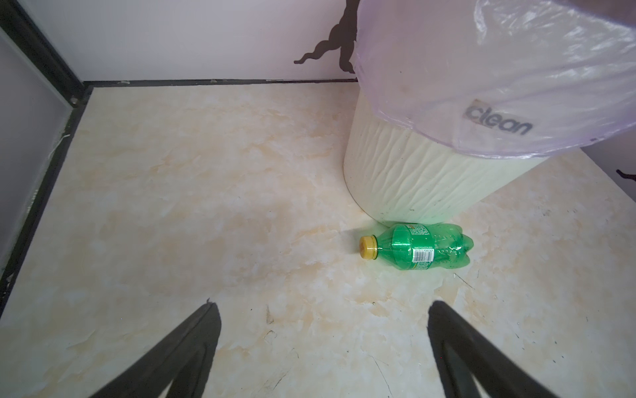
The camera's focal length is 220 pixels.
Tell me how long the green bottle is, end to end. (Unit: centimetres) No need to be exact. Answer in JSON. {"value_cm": 17}
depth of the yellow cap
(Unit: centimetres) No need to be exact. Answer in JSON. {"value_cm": 31}
